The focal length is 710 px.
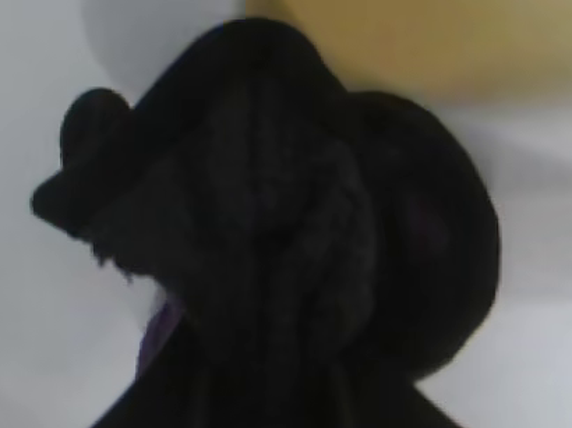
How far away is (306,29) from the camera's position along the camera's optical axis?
0.481ft

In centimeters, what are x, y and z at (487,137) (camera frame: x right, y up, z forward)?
(4.0, 1.5, 14.5)

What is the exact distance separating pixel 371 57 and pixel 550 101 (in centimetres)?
3.5

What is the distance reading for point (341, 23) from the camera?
14.5 cm

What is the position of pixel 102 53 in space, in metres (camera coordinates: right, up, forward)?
(-0.041, 0.036, 0.155)

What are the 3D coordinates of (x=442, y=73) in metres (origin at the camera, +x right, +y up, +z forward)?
(0.031, 0.028, 0.144)

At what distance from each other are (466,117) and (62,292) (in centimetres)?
10.2

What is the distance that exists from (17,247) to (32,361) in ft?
0.095

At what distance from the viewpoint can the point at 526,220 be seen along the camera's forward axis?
14.7 centimetres

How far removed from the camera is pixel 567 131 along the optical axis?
0.142m

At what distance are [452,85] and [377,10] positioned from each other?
2.1 centimetres

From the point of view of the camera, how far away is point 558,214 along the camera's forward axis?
0.146 metres

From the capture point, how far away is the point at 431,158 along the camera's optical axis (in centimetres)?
14.5

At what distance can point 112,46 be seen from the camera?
0.154 meters

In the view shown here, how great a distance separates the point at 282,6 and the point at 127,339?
86 millimetres

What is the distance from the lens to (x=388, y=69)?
0.477 ft

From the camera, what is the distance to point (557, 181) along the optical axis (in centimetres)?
14.4

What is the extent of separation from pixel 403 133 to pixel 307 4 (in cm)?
3.3
